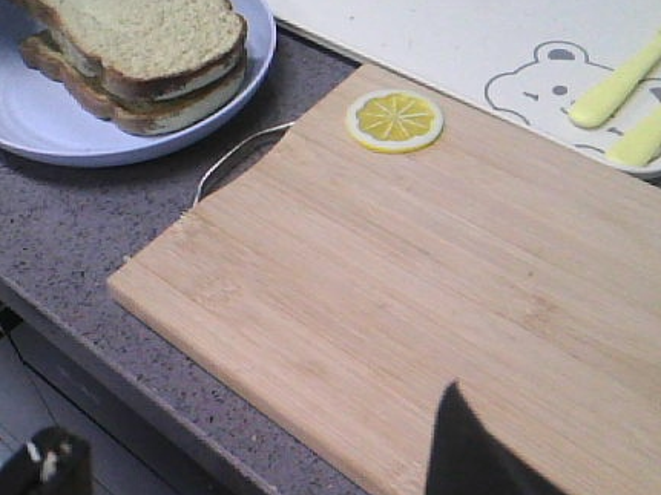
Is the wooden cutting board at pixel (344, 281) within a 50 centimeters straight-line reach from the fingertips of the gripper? yep
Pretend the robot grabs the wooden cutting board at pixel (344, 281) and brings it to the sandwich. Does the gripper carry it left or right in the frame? left
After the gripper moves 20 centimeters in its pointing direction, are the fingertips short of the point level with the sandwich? yep
